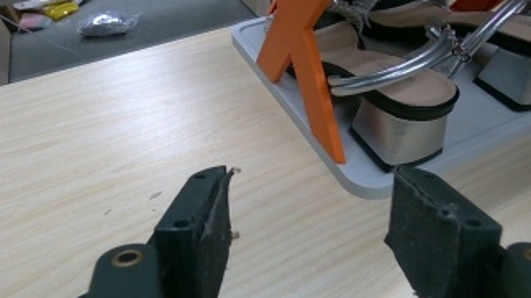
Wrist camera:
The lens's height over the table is 0.198 m.
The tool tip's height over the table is 0.108 m.
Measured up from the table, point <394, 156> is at 0.025 m.
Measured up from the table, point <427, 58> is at 0.096 m.
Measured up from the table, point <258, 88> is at 0.000 m.
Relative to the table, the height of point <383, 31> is 0.020 m.
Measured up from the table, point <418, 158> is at 0.020 m.
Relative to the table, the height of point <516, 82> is 0.033 m.
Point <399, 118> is 0.055 m above the table.
